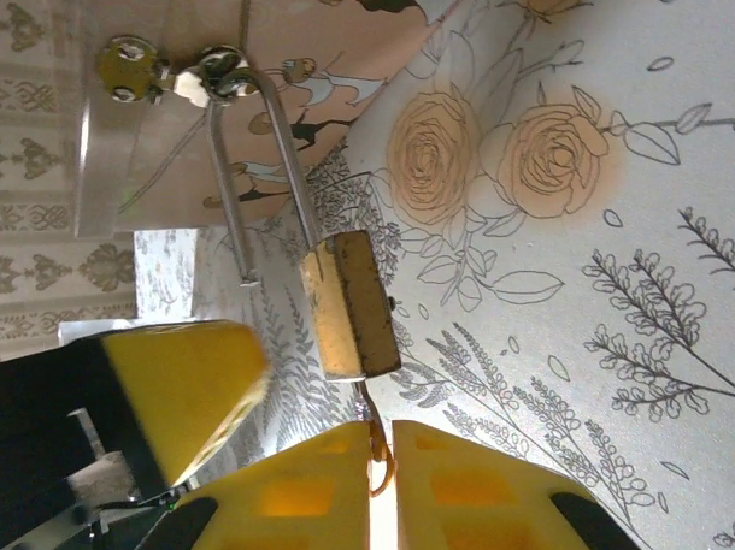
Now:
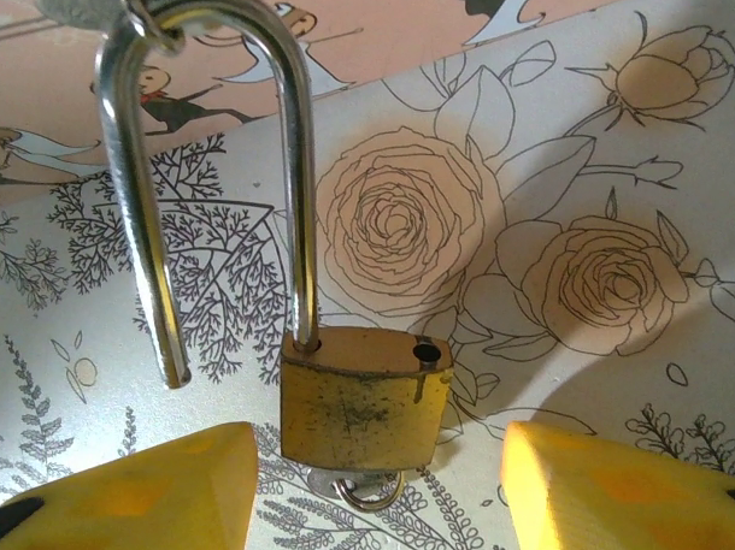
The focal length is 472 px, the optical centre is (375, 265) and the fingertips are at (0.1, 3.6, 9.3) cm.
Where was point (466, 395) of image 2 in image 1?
[479, 270]
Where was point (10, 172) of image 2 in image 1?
[260, 188]
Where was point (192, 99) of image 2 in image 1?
[301, 121]
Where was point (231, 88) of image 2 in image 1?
[315, 108]
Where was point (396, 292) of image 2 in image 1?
[432, 206]
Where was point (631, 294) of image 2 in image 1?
[567, 160]
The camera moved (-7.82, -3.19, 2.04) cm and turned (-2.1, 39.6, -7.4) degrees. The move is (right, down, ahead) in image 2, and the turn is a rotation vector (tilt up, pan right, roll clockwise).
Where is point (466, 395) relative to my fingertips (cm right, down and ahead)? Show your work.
In image 1: (479, 270)
Lens distortion: small
Without the rotation = (479, 270) rotated by (2.1, -39.6, 7.4) degrees = (133, 243)
Disparity in x = 133 - 466 = -333 px
Pixels from centre = 133 - 375 = -242 px
Depth = (focal length * move right - pixels from centre * move ahead) / disparity = (472 * (-7.82) - (-242) * 2.04) / (-333) = (-3691.04 - (-493.68)) / (-333) = -3197.36 / (-333) = 9.6 cm
Right of the camera = (x - centre x) * depth / focal length = (466 - 375) * 9.6 / 472 = 1.9 cm
Down from the camera = (y - centre y) * depth / focal length = (395 - 265) * 9.6 / 472 = 2.6 cm
From the fingertips = (right, down, depth) - fingertips = (1.9, 2.6, 9.6) - (0.1, 3.6, 9.3) = (1.8, -1.0, 0.3) cm
If I closed now, would that point be between the fingertips? maybe
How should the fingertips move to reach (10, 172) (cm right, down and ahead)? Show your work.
In image 1: (260, 188)
Lens distortion: small
Without the rotation = (260, 188) rotated by (2.1, -39.6, 7.4) degrees = (-236, 63)
Disparity in x = -236 - 10 = -246 px
Pixels from centre = -236 - 375 = -611 px
Depth = (focal length * move right - pixels from centre * move ahead) / disparity = (472 * (-7.82) - (-611) * 2.04) / (-246) = (-3691.04 - (-1246.44)) / (-246) = -2444.6 / (-246) = 9.9 cm
Right of the camera = (x - centre x) * depth / focal length = (10 - 375) * 9.9 / 472 = -7.7 cm
Down from the camera = (y - centre y) * depth / focal length = (172 - 265) * 9.9 / 472 = -2.0 cm
From the fingertips = (right, down, depth) - fingertips = (-7.7, -2.0, 9.9) - (0.1, 3.6, 9.3) = (-7.8, -5.6, 0.6) cm
If I closed now, would that point be between the fingertips? no
